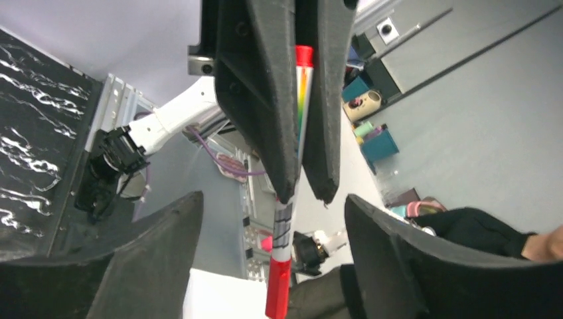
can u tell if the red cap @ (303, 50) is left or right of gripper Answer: Right
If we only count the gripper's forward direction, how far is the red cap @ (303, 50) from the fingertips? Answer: ~0.9 inches
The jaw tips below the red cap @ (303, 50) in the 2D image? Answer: Yes
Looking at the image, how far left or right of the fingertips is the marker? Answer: 0.2 inches right
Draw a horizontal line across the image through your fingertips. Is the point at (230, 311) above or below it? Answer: Below
